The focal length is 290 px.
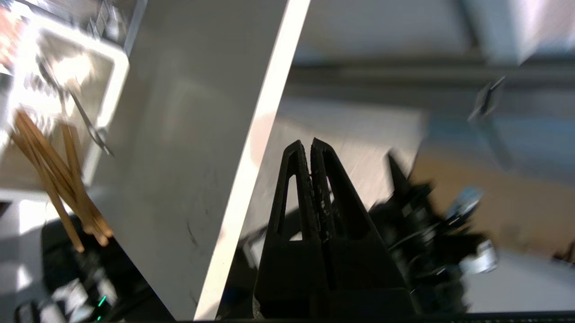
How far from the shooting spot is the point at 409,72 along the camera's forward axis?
0.53 m

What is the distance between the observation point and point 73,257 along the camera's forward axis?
63.4 centimetres

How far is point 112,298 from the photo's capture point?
69.8cm

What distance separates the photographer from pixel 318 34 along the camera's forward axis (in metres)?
0.56
